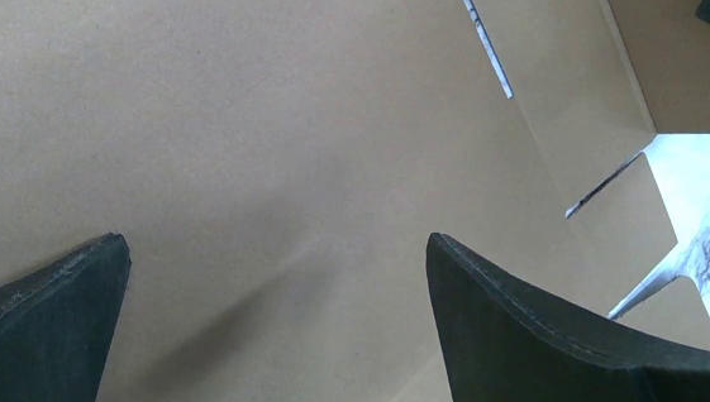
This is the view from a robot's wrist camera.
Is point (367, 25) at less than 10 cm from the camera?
no
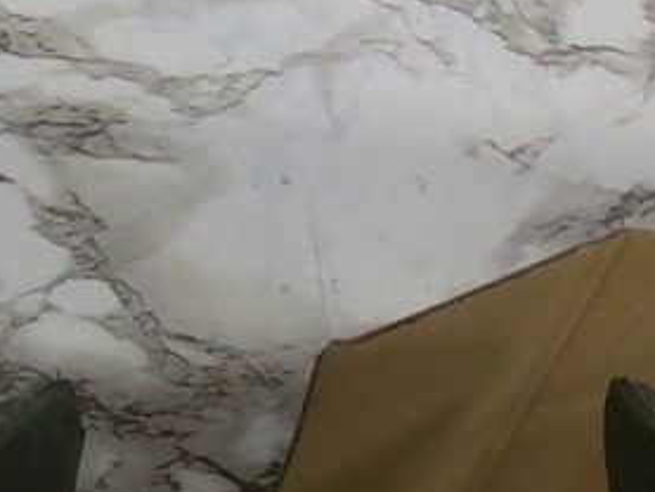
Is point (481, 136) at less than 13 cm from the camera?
no
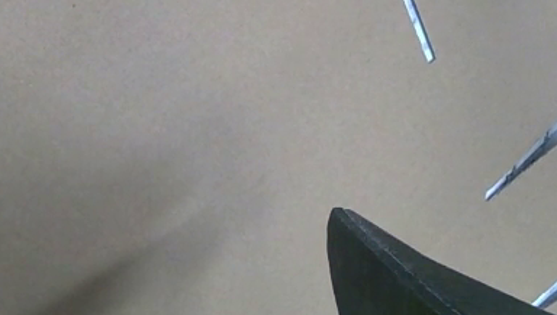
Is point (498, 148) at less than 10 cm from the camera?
no
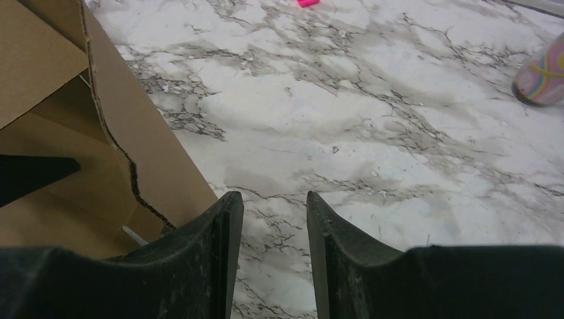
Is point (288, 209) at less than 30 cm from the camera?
yes
